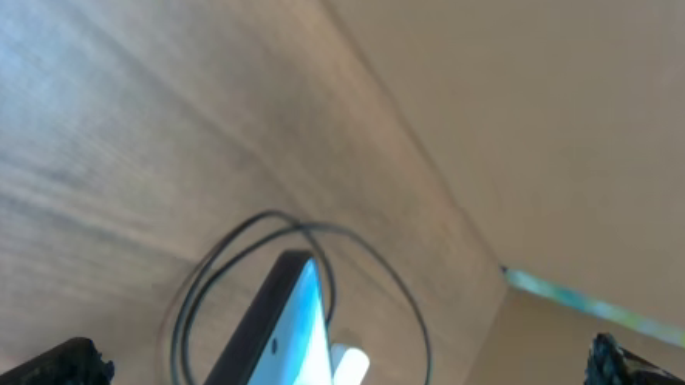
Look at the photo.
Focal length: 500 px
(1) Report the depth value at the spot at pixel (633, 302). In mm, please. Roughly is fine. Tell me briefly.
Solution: Depth: 725mm.
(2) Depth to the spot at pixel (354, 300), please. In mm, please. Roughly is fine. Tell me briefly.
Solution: Approximately 607mm.
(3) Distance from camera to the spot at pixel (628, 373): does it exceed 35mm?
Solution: Yep
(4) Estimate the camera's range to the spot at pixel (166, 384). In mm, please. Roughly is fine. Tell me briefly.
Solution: 437mm.
